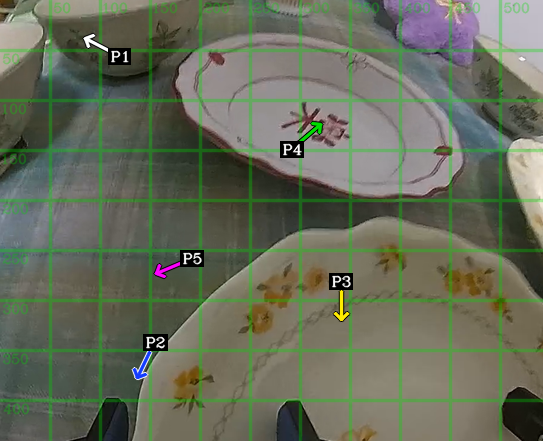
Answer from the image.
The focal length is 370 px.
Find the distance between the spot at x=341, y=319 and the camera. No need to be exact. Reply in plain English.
The spot at x=341, y=319 is at a depth of 14 centimeters.
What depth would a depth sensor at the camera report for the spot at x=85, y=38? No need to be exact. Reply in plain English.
The depth of the spot at x=85, y=38 is 19 centimeters.
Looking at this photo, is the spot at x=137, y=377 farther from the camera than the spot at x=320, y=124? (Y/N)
N
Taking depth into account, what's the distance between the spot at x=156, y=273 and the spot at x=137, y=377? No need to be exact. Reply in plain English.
The actual distance between the spot at x=156, y=273 and the spot at x=137, y=377 is close to 5 centimeters.
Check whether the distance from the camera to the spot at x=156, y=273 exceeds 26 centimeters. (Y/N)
N
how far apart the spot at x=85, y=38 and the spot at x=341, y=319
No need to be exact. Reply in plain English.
A string stretched from the spot at x=85, y=38 to the spot at x=341, y=319 would measure 21 centimeters.
